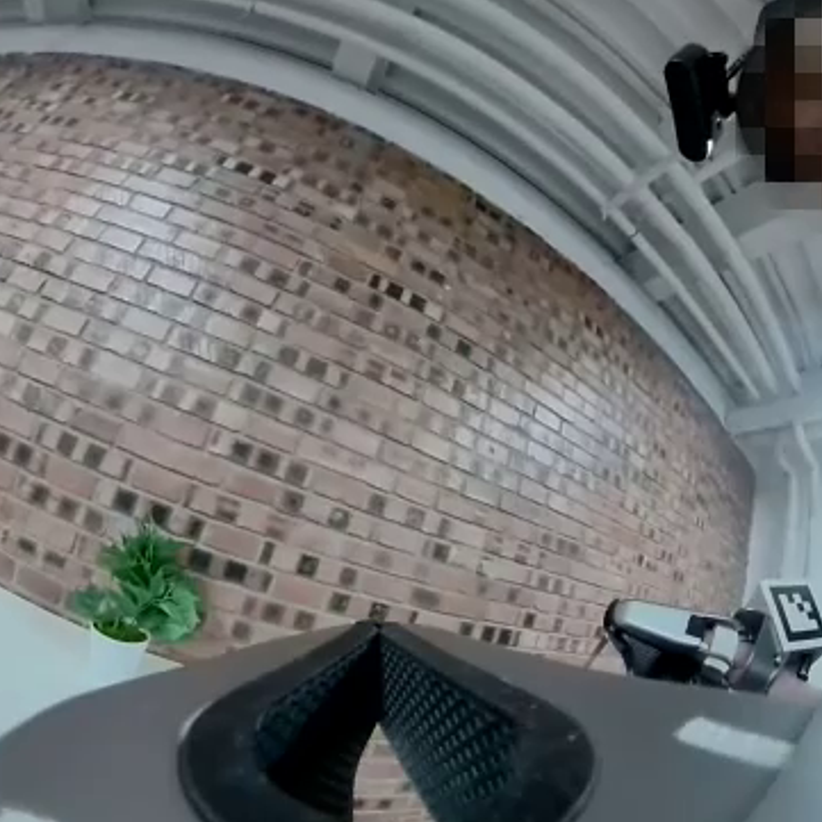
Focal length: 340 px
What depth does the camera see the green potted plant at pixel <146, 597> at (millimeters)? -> around 487 mm
